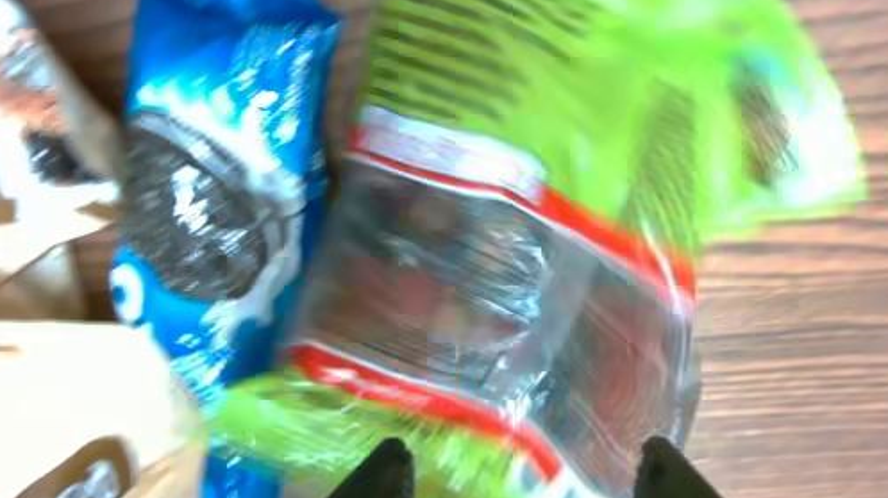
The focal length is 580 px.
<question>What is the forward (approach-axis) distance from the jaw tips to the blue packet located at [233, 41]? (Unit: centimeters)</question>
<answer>7.2 centimeters</answer>
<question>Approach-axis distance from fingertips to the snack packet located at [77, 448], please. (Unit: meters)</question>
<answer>0.052 meters</answer>
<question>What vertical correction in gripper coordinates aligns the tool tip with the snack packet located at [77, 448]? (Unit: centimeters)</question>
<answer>4.6 centimeters down</answer>
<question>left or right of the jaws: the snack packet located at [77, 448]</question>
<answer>left</answer>
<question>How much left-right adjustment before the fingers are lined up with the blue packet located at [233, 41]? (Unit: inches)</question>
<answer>2.5 inches to the left</answer>
